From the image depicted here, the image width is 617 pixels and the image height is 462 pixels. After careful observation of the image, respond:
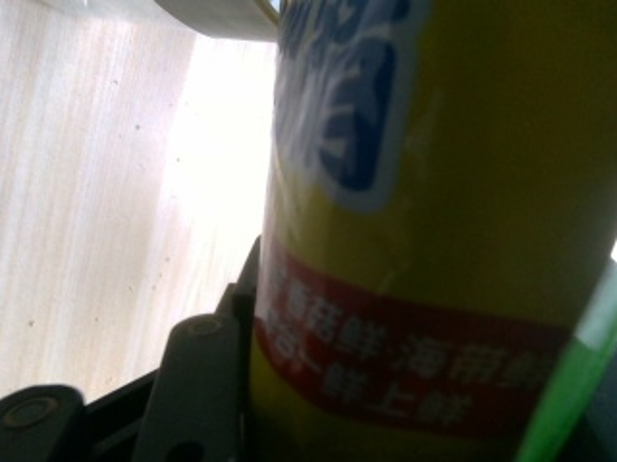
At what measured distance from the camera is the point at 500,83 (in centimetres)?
4.5

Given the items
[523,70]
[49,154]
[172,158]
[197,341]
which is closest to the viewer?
[523,70]

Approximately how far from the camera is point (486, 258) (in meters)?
0.050

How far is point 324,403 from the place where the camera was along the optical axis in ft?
0.198

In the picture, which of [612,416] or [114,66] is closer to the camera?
[612,416]

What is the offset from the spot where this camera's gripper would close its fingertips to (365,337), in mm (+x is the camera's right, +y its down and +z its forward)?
(-6, 8, -56)

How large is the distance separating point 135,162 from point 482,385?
213 mm

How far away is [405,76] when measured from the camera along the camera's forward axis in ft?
0.158

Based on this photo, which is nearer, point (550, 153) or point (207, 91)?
point (550, 153)

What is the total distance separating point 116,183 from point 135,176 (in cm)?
1.3

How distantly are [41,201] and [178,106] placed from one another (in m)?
0.092

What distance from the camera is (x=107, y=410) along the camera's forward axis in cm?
7.3

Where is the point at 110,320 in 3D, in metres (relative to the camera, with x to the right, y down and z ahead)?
(-0.111, 0.051, 0.241)

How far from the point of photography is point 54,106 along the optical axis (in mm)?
176

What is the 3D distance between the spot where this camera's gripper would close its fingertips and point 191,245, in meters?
0.204

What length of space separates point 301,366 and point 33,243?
171 millimetres

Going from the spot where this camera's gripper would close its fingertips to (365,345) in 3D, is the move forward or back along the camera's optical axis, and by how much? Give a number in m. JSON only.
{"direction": "back", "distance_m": 0.056}

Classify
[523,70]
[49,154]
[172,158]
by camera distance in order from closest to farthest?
[523,70] → [49,154] → [172,158]

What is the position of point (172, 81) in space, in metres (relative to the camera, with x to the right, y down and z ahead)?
(-0.074, -0.082, 0.232)

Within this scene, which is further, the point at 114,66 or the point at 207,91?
the point at 207,91

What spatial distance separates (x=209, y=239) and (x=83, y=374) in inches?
4.63

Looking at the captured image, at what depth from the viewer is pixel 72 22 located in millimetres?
173

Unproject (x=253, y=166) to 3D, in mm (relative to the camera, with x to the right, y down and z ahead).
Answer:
(-44, -52, 340)

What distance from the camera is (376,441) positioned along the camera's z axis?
59 millimetres

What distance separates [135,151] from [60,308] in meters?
0.087

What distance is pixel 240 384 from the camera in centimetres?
6.9

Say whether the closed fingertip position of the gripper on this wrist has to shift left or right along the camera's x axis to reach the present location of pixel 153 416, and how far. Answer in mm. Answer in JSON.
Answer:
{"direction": "left", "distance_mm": 36}
